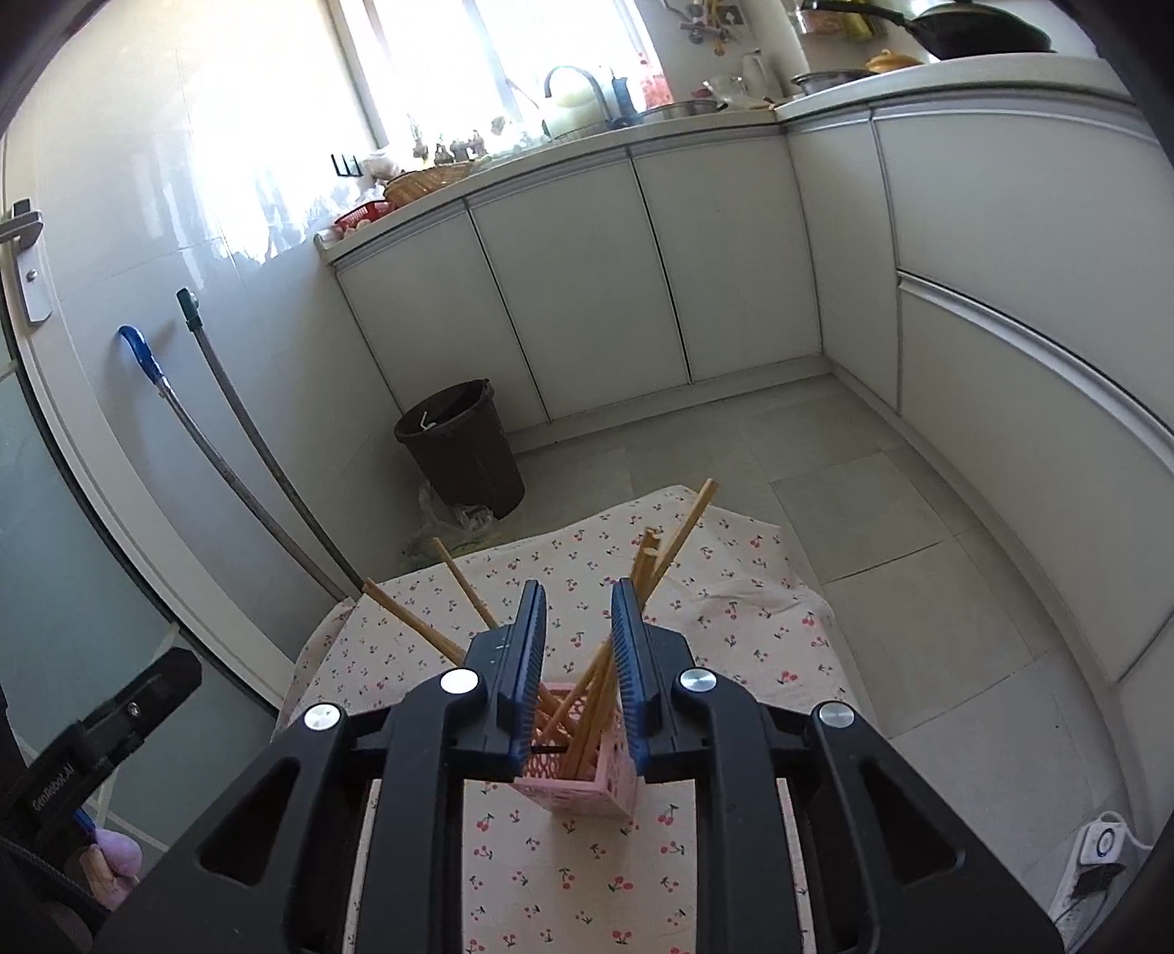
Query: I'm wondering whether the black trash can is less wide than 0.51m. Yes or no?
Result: yes
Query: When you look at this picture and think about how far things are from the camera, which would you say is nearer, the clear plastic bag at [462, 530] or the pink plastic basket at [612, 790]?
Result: the pink plastic basket
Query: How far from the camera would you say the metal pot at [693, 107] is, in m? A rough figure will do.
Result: 0.87m
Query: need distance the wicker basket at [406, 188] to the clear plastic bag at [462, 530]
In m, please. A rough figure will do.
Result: 0.92m
